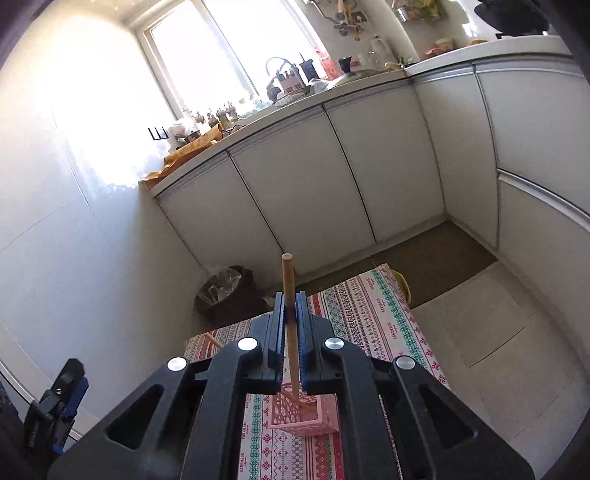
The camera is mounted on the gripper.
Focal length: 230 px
1. Depth reading at the table @ <375, 314>? A rough figure will do.
43 centimeters.
2. closer to camera: the spot at <188, 296> or the spot at <155, 118>?
The spot at <188, 296>.
3. Estimate the true distance between the table @ <375, 314> and the spot at <188, 296>. A rough figure will do.
75 centimeters.
4. How far away does the spot at <476, 329> sit from the point where this was shot? A rough figure will do.
51 centimeters.
